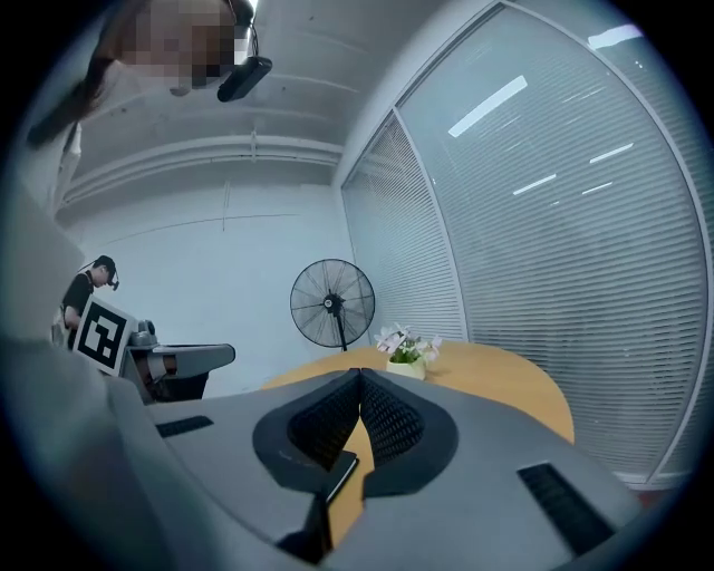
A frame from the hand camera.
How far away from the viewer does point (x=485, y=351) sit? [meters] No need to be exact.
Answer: 0.55 m
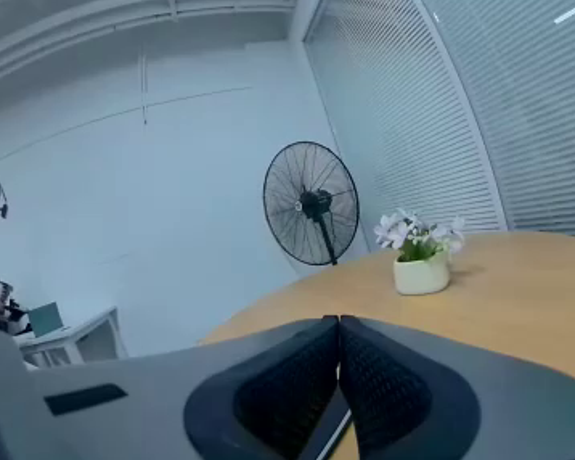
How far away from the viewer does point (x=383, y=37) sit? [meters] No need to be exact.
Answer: 0.89 m
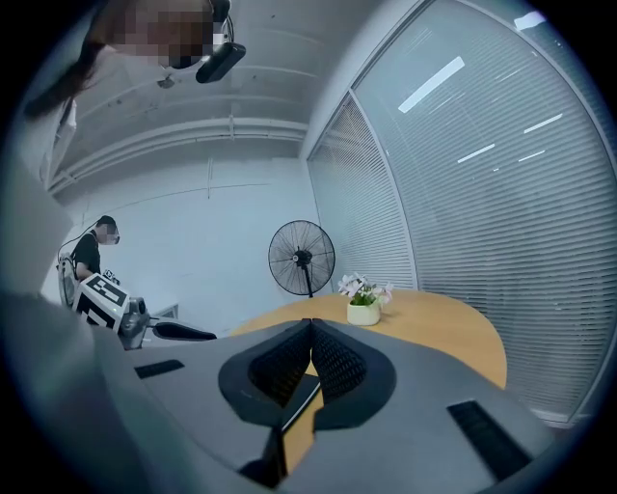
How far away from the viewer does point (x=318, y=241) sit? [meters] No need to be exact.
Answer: 1.49 m
